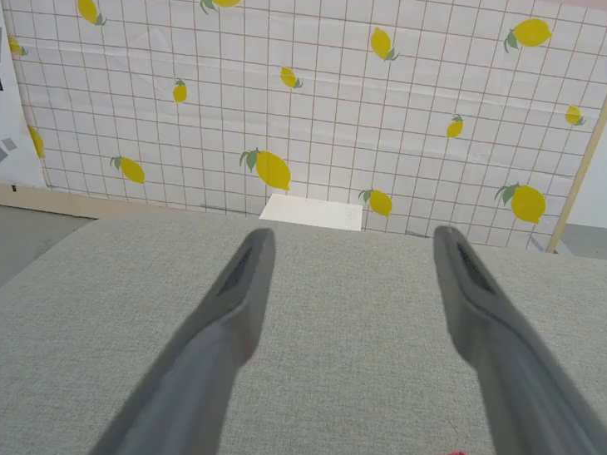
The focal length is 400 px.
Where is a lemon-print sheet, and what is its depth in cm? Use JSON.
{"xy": [236, 81], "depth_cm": 85.6}
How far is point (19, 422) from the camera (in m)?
0.220
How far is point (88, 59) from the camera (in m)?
0.859
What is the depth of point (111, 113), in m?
0.914
